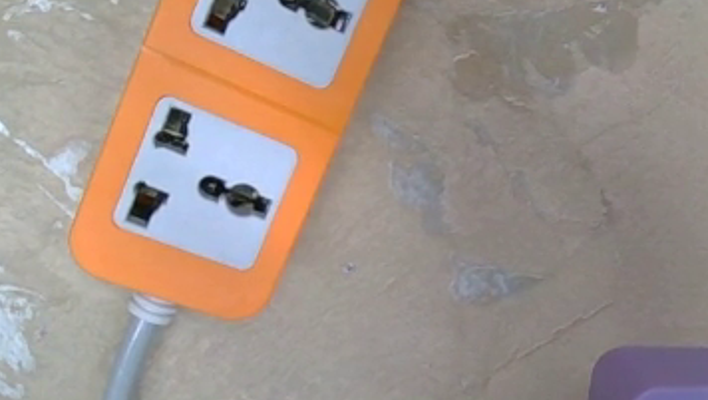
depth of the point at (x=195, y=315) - 259 mm
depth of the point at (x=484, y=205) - 258 mm
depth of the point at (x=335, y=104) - 217 mm
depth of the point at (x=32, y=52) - 240 mm
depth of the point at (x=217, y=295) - 226 mm
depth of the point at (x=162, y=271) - 223 mm
